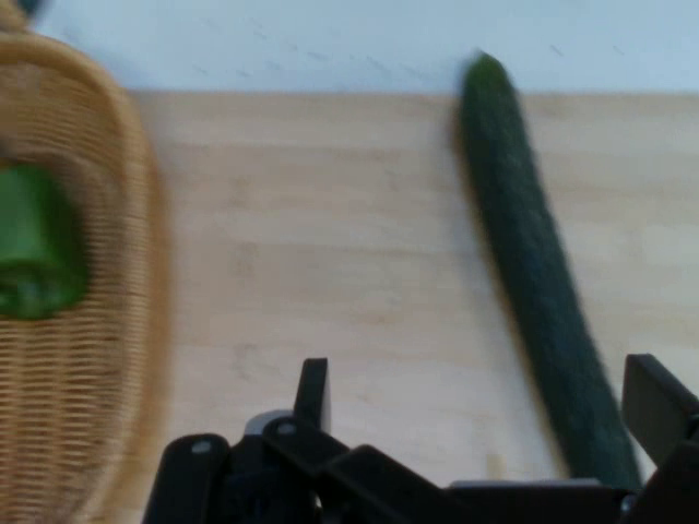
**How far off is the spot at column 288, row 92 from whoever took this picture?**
Approximately 0.477 meters.

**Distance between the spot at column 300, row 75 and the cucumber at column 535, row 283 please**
Approximately 0.243 meters.

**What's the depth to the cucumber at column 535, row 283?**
Approximately 0.364 meters.

